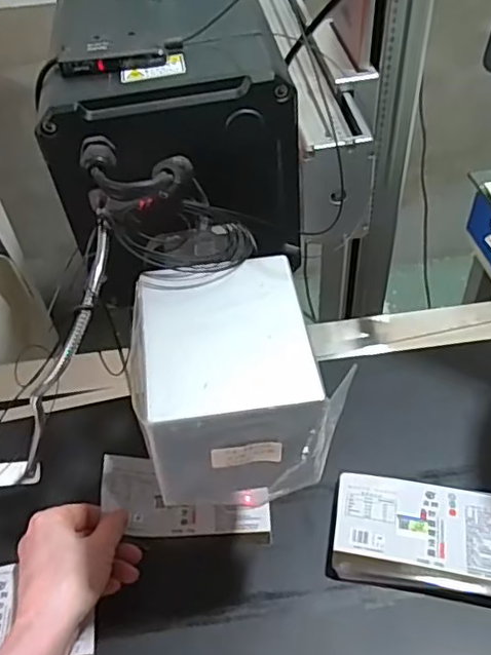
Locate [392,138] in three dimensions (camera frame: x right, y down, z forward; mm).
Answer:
(174, -224, 717)

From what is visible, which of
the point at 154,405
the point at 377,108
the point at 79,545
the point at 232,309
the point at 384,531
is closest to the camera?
the point at 154,405

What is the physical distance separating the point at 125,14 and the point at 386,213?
0.44 meters

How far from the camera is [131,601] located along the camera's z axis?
542mm

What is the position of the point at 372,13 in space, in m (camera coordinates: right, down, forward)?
(0.127, -0.313, 0.599)

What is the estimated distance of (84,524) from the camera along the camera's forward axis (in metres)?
0.52

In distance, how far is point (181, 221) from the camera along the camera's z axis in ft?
1.43

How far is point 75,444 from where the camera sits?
0.59m

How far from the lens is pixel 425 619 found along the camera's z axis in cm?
50.2

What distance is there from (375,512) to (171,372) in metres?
0.28

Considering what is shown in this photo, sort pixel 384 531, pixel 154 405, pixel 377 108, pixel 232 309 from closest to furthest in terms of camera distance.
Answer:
pixel 154 405 < pixel 232 309 < pixel 384 531 < pixel 377 108

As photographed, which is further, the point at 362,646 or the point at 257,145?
the point at 362,646

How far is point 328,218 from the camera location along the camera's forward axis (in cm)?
66.0

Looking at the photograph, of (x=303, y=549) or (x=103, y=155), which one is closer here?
(x=103, y=155)

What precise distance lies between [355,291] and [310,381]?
0.58 metres

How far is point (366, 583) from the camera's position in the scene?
507 mm

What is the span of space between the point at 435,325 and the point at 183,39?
15.87 inches

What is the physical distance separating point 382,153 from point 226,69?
37.3cm

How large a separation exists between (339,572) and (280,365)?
0.828 ft

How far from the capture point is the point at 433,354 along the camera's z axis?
638 millimetres

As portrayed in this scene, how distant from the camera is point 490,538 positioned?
51.1 centimetres

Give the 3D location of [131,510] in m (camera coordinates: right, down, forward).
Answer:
(-0.101, 0.163, 0.554)

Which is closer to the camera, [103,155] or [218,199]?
[103,155]
